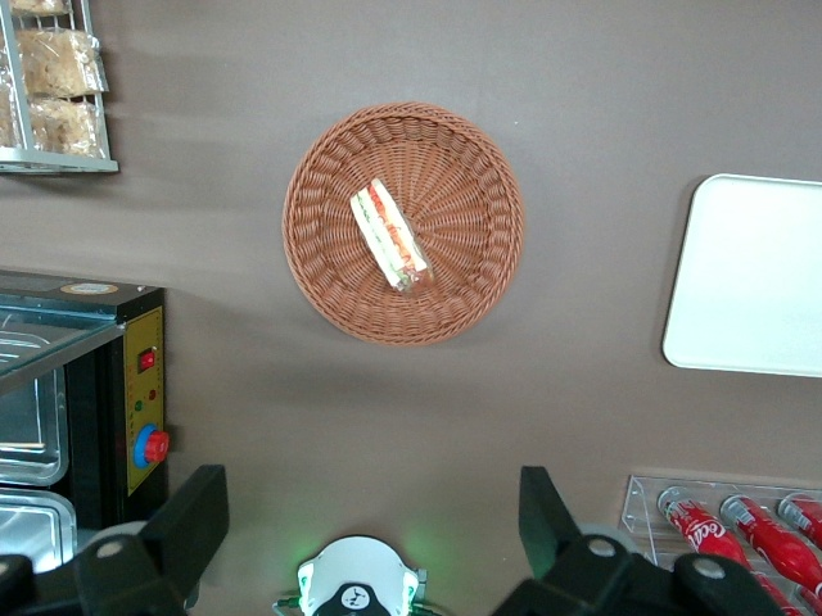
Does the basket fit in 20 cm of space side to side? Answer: No
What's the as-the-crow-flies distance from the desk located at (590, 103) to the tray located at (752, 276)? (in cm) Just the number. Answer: 32.7
